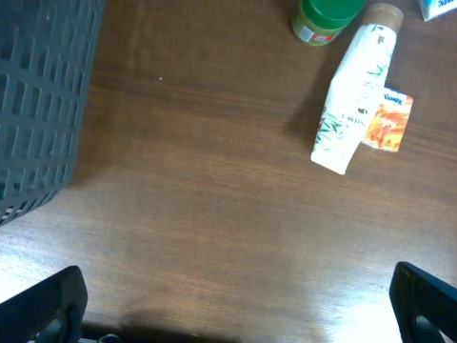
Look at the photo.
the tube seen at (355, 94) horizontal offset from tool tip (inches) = right by 6
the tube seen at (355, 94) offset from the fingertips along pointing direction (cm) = 32
